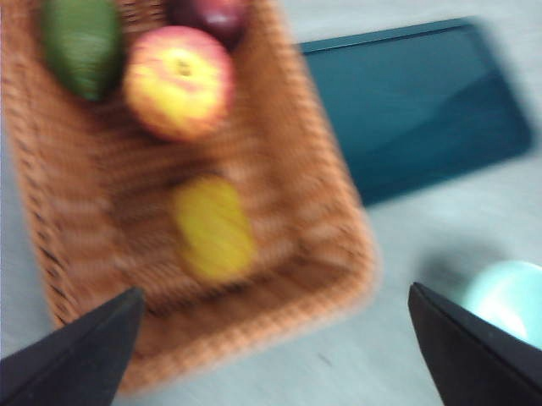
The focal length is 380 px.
When passing the brown-yellow oval fruit @ (217,244) over to the green avocado, does the object travel rightward in the photo?
[a] no
[b] yes
-> a
Suppose the picture is rotated 360 degrees. Which side of the gripper would the green avocado then be on, left or right?
[a] right
[b] left
-> b
